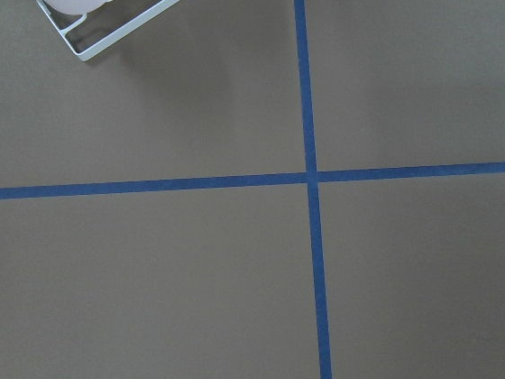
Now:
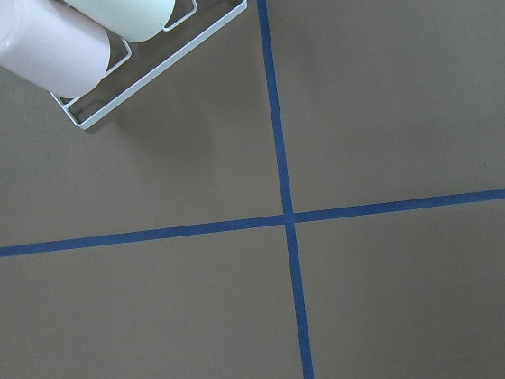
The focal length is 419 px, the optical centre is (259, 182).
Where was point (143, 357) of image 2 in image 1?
[142, 320]
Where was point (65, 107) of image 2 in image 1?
[62, 33]
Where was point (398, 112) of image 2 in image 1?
[438, 67]
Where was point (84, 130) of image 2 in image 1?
[83, 61]
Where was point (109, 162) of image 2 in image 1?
[111, 101]
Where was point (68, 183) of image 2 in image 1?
[62, 121]
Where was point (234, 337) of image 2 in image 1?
[245, 302]
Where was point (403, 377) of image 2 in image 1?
[424, 353]
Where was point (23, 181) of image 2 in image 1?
[10, 116]
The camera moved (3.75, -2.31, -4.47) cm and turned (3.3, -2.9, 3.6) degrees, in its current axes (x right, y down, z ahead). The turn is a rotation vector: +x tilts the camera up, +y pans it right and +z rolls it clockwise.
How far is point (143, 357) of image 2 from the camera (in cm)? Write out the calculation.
Match in image 1: (142, 320)
Lens distortion: small
With the camera's turn undone = (142, 320) rotated by (-3.3, 2.9, -3.6) degrees = (172, 352)
Disparity in x = 172 - 143 = 29 px
Pixels from centre = 172 - 259 = -87 px
Depth = (focal length * move right - pixels from centre * move ahead) / disparity = (419 * 3.75 - (-87) * (-4.47)) / 29 = (1571.25 - 388.89) / 29 = 1182.36 / 29 = 40.8 cm
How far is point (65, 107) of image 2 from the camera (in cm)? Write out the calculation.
Match in image 1: (62, 33)
Lens distortion: small
With the camera's turn undone = (62, 33) rotated by (-3.3, 2.9, -3.6) degrees = (83, 74)
Disparity in y = 74 - 107 = -33 px
Pixels from centre = 74 - 182 = -108 px
Depth = (focal length * move down - pixels from centre * move ahead) / disparity = (419 * (-2.31) - (-108) * (-4.47)) / (-33) = (-967.89 - 482.76) / (-33) = -1450.65 / (-33) = 44.0 cm
